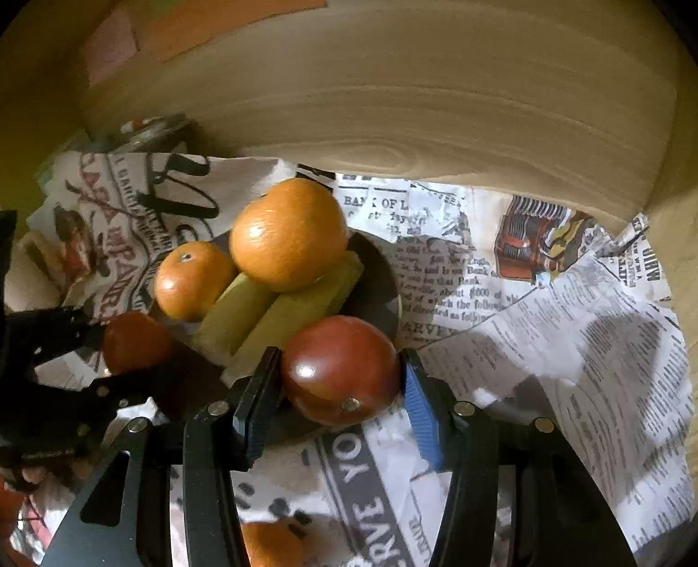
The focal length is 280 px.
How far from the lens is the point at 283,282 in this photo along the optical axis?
14.1 cm

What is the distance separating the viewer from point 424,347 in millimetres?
172

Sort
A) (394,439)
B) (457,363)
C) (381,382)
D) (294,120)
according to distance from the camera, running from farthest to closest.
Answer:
(294,120), (457,363), (394,439), (381,382)

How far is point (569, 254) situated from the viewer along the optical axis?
216mm

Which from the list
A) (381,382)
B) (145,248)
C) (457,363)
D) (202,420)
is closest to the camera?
(202,420)

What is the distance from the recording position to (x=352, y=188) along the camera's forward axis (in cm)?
26.6

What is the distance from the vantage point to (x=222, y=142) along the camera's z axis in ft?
0.882

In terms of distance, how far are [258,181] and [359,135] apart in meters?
0.103

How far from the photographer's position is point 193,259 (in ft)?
0.566

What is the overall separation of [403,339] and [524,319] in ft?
0.316

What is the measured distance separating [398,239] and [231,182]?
16.4cm

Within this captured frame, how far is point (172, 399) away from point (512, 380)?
8.46 inches

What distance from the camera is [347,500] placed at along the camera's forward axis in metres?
0.116

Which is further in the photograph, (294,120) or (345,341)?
(294,120)

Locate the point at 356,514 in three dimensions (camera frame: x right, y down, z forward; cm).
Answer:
(0.5, 12.2, 11.1)

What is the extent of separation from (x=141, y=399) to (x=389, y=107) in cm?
27.2

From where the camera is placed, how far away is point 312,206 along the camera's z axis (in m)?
0.133

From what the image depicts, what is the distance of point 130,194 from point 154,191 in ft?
0.093

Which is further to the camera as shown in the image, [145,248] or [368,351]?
[145,248]

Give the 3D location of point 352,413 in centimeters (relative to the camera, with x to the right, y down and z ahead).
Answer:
(0.1, 4.9, 9.8)

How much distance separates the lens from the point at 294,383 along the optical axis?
0.100 m

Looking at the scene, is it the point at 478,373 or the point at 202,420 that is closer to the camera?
the point at 202,420

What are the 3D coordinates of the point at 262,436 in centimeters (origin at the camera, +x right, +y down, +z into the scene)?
(-2.7, 4.8, 7.6)
